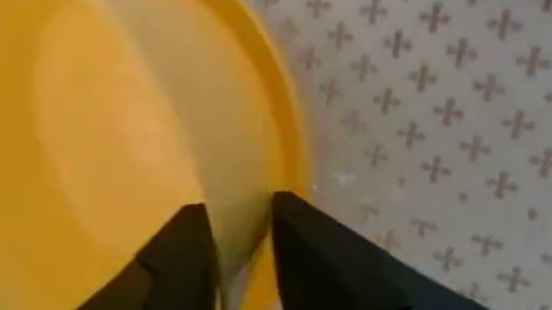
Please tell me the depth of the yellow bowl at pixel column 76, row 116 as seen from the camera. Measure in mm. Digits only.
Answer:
154
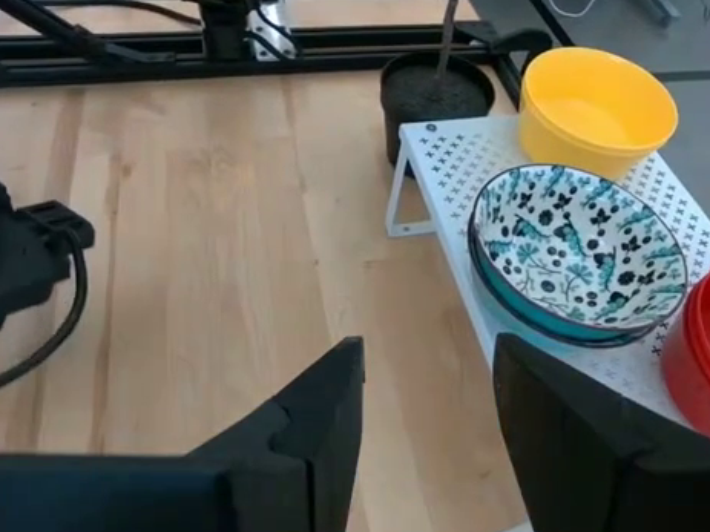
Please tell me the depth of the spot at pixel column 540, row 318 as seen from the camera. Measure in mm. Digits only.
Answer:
256
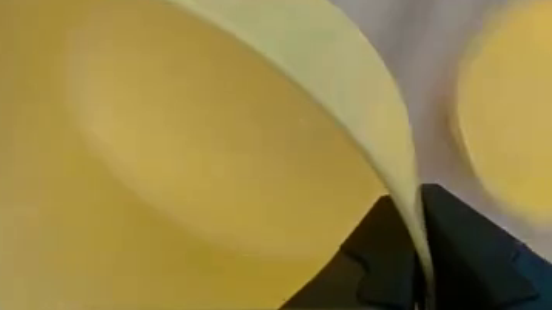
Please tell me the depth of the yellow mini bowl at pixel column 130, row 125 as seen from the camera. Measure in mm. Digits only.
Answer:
141
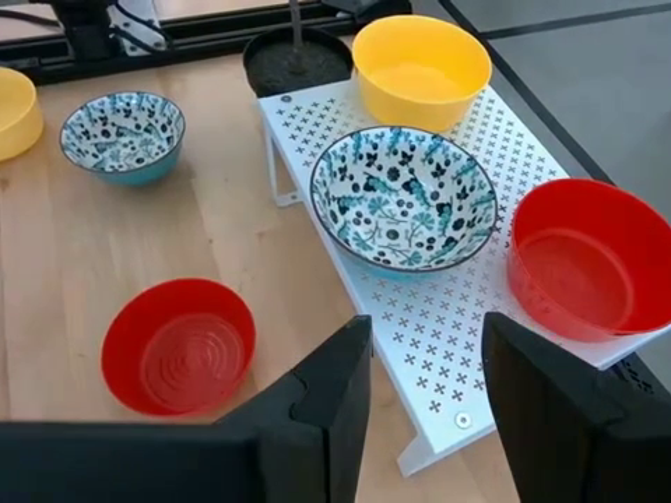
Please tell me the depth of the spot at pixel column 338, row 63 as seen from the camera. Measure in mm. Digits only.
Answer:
519
